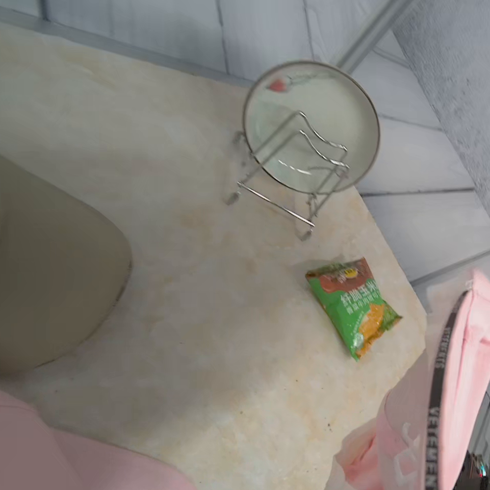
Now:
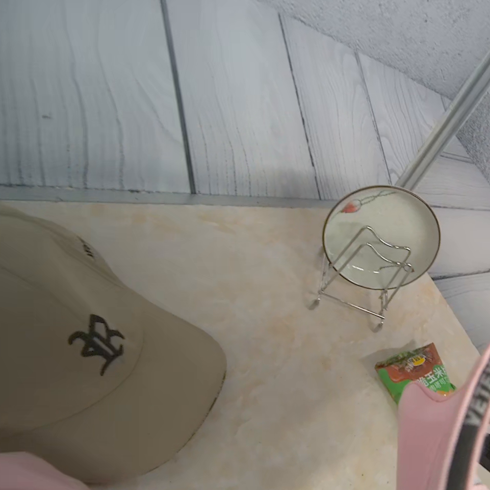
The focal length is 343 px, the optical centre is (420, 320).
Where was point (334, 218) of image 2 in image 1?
[258, 95]
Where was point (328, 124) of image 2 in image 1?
out of view
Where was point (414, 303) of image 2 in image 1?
[341, 216]
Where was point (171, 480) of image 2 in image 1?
[72, 378]
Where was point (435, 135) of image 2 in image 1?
[371, 22]
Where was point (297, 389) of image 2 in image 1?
[220, 290]
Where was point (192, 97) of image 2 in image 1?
out of view
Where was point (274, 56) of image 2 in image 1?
out of view
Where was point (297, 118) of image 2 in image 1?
out of view
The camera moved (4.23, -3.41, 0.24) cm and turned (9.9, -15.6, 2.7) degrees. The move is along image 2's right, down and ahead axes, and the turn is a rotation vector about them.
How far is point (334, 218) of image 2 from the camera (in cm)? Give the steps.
In image 1: (258, 95)
Lens distortion: small, but non-square pixels can throw off triangulation
Depth by eye ≈ 47.6 cm
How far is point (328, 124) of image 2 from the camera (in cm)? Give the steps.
In image 1: out of view, so can't triangulate
Depth by eye ≈ 54.2 cm
